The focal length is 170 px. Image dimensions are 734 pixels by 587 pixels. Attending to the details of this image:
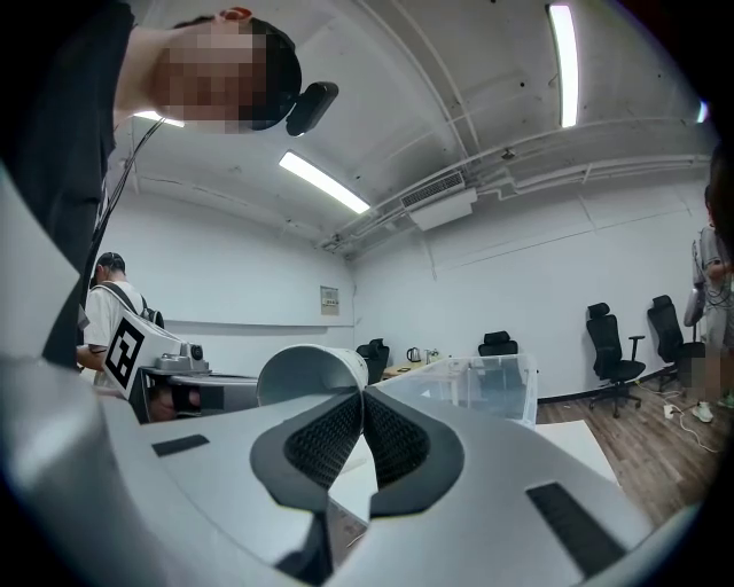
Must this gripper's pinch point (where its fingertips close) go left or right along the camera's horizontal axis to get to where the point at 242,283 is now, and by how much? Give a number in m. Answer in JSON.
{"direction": "left", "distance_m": 1.682}

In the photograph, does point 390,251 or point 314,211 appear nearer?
point 314,211

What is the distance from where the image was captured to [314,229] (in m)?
2.75

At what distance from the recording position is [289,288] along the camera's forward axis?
2.67m

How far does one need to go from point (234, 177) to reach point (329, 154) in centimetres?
131.2

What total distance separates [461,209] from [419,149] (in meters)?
1.03

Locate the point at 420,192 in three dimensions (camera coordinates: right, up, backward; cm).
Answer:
(74.3, 143.0, -204.3)

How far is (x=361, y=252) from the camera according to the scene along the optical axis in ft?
12.22

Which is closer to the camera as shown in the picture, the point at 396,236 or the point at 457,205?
the point at 457,205

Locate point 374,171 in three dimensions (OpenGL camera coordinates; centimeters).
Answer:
(14.0, 181.8, -214.2)

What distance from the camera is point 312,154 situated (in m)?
1.74

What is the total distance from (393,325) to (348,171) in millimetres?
2575

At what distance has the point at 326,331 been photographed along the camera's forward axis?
3105 millimetres

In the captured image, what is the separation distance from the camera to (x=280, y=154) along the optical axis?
1621 mm

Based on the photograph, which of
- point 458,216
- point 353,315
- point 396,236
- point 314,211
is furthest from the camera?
point 353,315

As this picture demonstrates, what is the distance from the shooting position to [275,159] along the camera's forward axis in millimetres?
1679

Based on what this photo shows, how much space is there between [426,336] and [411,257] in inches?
55.90

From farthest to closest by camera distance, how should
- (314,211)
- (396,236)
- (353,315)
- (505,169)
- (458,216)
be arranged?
(353,315) > (396,236) > (314,211) > (458,216) > (505,169)

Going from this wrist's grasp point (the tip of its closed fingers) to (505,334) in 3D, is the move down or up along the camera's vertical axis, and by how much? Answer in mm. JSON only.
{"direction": "down", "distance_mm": 406}

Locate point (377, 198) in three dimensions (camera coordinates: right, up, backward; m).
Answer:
(0.223, 1.681, -2.667)

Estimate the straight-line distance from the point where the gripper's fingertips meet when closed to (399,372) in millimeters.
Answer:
2095

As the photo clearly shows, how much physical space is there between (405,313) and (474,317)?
1.13 meters

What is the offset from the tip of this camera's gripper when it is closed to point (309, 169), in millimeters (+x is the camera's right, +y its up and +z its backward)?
(-553, 1368, -1363)

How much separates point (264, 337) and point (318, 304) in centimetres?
110.1

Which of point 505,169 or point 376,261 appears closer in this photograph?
point 505,169

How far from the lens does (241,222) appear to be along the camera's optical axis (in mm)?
2183

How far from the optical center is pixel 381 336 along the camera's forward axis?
3.21 metres
